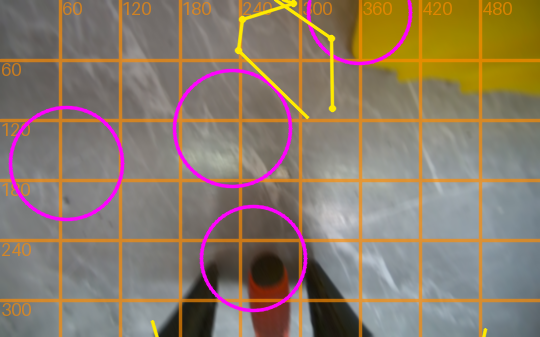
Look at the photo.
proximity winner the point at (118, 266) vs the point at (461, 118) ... the point at (461, 118)
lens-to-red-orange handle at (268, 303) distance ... 3.1in
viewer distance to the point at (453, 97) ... 2.9in
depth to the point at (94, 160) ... 3.3in
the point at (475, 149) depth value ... 3.1in
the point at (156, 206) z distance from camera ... 3.5in
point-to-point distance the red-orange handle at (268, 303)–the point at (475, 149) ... 4.2in
